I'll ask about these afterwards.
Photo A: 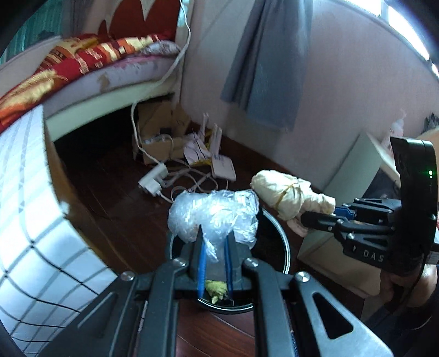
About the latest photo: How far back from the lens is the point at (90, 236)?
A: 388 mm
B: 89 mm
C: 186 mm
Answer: A: 388 mm
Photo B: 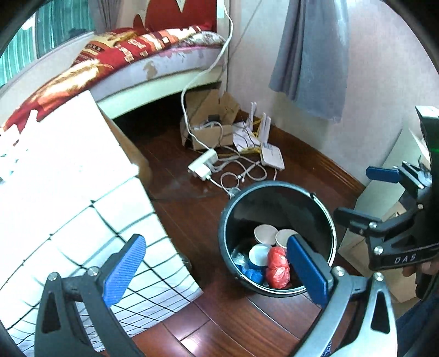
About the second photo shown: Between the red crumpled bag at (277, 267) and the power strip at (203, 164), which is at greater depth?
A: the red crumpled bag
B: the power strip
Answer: B: the power strip
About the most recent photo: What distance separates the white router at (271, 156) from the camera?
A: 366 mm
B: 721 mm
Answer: B: 721 mm
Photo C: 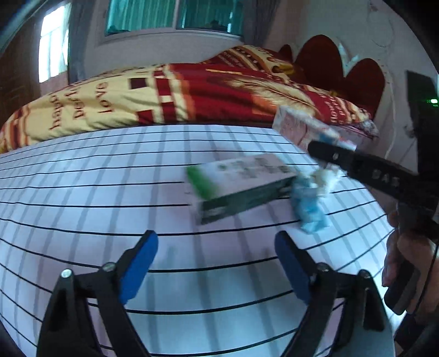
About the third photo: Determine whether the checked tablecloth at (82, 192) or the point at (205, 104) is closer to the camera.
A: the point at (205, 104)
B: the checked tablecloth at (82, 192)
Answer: B: the checked tablecloth at (82, 192)
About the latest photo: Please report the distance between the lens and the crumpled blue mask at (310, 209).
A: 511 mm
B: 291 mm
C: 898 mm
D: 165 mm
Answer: D: 165 mm
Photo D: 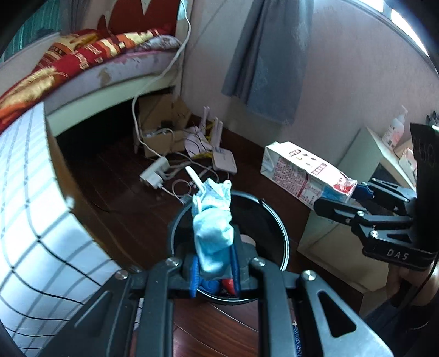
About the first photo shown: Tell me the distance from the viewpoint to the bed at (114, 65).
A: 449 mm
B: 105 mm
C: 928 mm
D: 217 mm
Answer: A: 449 mm
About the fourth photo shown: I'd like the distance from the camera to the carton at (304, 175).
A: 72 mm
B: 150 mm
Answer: B: 150 mm
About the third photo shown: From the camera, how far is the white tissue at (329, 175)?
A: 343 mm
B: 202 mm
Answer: B: 202 mm
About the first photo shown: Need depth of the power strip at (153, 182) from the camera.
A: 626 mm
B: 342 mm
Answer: A: 626 mm
